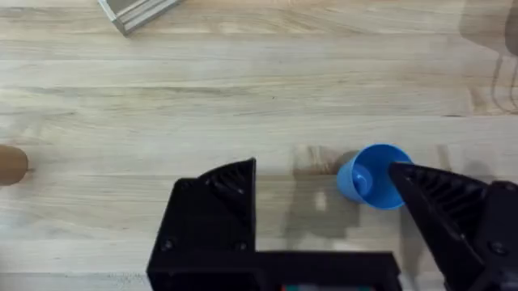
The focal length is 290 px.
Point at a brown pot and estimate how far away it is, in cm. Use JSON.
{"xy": [13, 157], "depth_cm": 42.7}
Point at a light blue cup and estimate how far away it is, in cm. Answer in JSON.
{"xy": [366, 185], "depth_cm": 43.7}
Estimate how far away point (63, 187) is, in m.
0.448
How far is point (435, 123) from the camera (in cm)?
45.7
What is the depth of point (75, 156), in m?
0.457
